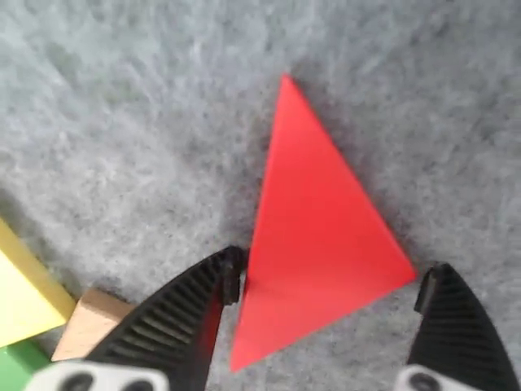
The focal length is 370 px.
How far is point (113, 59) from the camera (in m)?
0.091
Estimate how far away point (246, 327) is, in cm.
12.0
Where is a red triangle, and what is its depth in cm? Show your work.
Location: (326, 257)
Edges: (256, 222), (399, 248)
Span in the image = √((399 - 256)² + (248 - 222)²) = 145 px
True span ≈ 4.1 cm
Distance = focal length · true span / span in the image = 370 · 4.1 / 145 = 10.5 cm
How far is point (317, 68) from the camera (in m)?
0.090
